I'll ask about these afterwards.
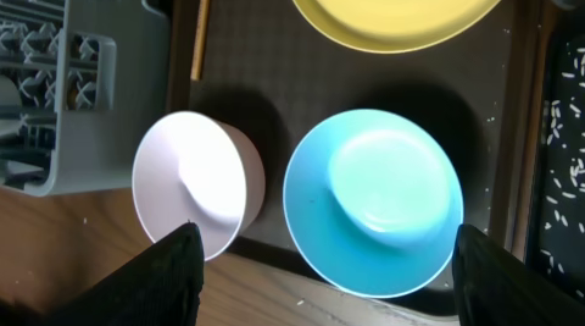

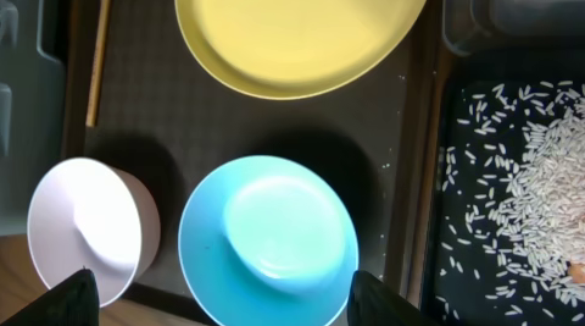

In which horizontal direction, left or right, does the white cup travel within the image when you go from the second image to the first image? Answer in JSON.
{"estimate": "right"}
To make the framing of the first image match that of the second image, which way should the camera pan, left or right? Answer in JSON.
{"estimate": "right"}
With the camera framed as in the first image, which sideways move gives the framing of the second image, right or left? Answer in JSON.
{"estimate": "right"}
